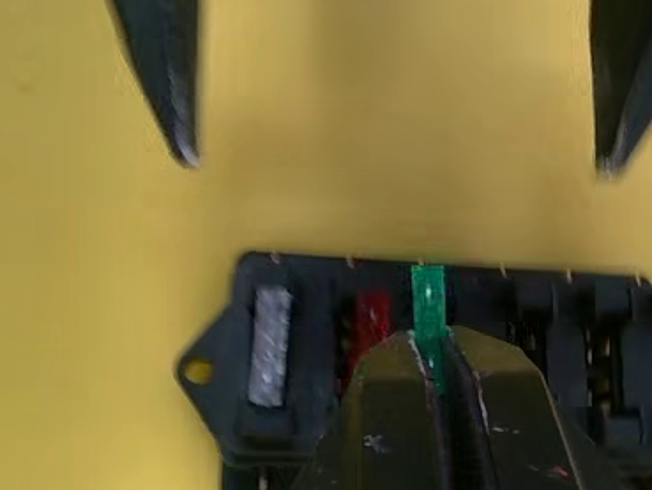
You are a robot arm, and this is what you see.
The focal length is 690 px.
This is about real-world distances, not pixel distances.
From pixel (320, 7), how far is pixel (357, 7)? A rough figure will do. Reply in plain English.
The vector from pixel (320, 7) to pixel (357, 7) has a length of 9 mm.
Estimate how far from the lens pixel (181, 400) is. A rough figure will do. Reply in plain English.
Along the camera's viewing axis, pixel (181, 400) is 138 mm out.
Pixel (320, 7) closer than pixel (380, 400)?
no
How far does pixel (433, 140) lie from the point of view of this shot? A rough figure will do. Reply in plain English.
Pixel (433, 140) lies at roughly 162 mm from the camera.
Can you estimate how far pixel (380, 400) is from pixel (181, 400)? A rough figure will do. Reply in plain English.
The real-world distance between pixel (181, 400) and pixel (380, 400) is approximately 77 mm.
